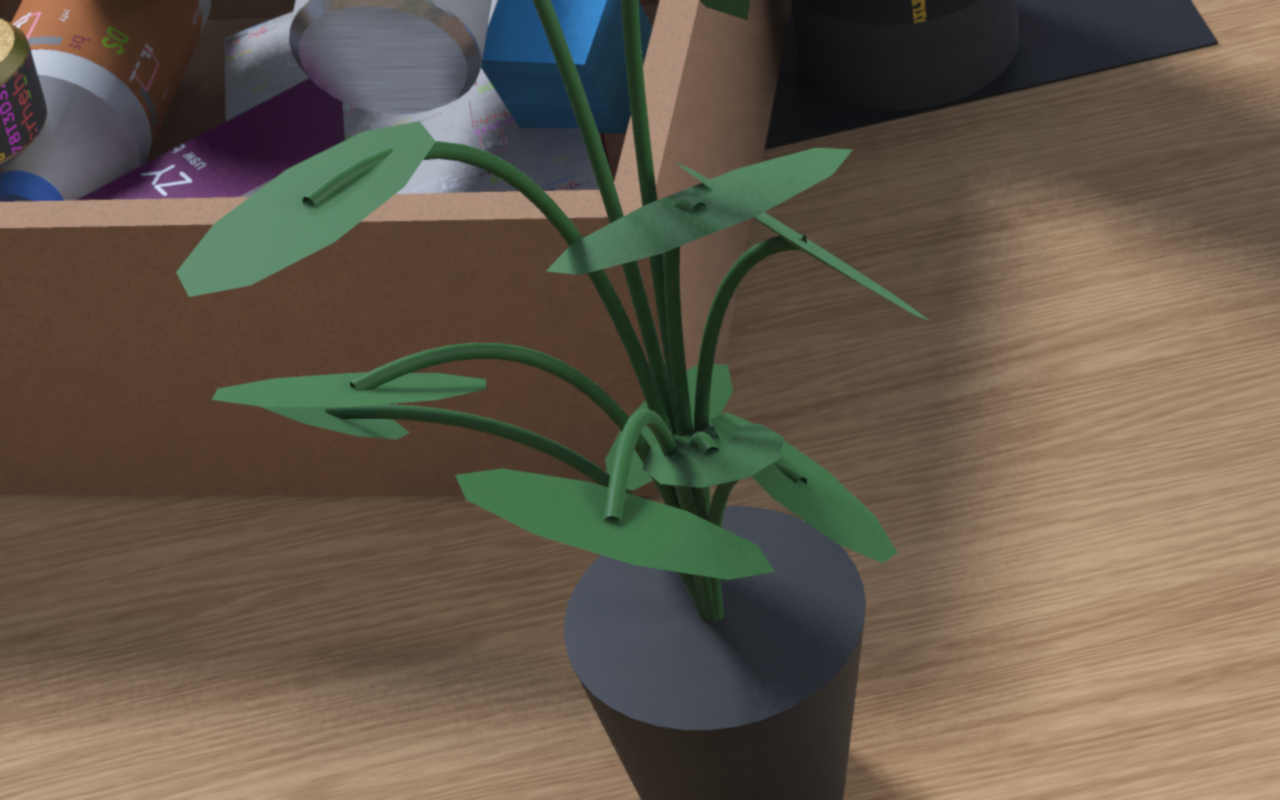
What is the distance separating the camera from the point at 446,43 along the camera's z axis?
2.931 ft

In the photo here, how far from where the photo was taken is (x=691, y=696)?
0.72 m

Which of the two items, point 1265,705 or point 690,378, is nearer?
point 690,378

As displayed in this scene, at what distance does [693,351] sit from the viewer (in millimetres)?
878

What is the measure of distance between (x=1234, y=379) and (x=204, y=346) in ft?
1.13

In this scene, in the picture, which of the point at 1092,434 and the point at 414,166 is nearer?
the point at 414,166

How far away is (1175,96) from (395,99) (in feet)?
0.99

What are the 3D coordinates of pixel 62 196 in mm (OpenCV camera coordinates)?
(-214, -75, 985)

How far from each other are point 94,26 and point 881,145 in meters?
0.30

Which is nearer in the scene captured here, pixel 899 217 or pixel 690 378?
pixel 690 378

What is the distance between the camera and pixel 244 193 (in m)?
0.98

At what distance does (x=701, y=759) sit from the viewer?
0.72 meters

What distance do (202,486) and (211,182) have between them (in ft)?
0.42

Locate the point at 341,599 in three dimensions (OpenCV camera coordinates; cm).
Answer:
(-9.9, 6.6, 87.7)

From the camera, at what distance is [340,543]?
2.942 ft

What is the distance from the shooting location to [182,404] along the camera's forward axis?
2.931ft

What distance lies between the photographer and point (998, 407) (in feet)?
2.95
